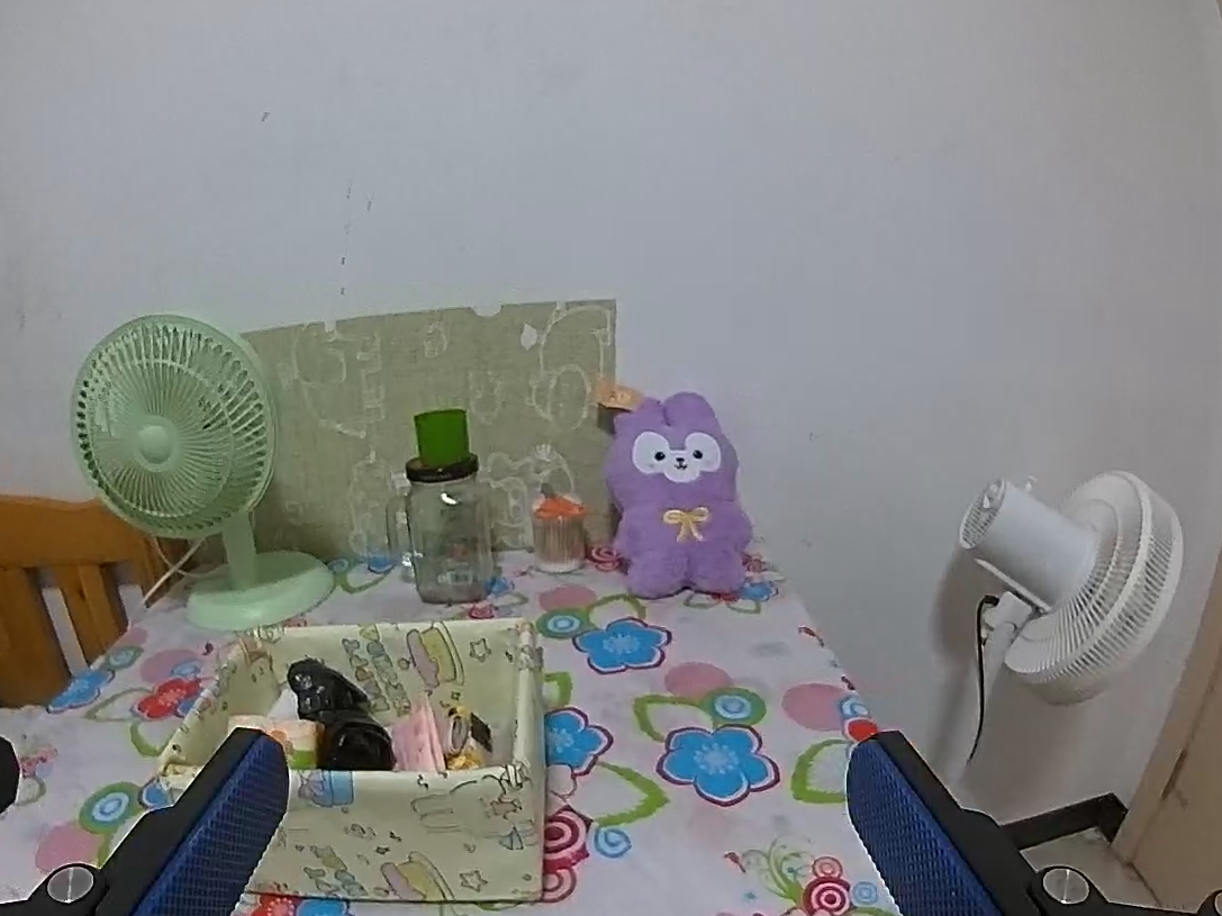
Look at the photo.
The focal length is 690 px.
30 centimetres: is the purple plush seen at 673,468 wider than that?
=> No.
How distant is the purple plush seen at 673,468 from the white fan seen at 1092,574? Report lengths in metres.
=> 0.498 metres.
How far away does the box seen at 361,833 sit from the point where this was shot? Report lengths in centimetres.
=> 31.3 centimetres.
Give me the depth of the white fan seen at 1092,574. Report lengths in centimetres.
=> 61.0 centimetres.
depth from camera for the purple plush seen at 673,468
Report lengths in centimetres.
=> 68.8 centimetres.
